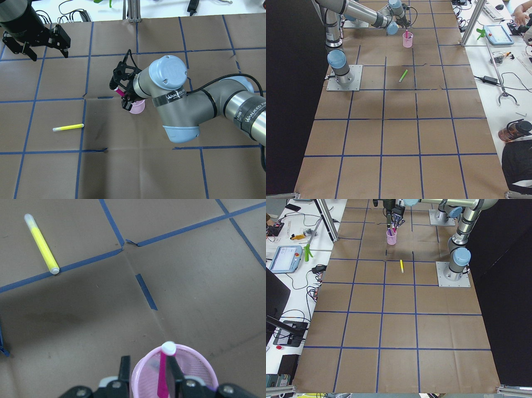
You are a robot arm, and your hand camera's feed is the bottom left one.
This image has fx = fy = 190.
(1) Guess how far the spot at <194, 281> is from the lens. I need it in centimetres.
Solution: 35 centimetres
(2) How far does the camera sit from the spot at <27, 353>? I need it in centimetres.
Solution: 29 centimetres
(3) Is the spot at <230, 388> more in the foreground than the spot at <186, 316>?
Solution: Yes
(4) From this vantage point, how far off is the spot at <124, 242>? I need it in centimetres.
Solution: 37 centimetres
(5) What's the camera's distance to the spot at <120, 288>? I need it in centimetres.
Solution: 33 centimetres
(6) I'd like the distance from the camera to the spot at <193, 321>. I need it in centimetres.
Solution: 32 centimetres
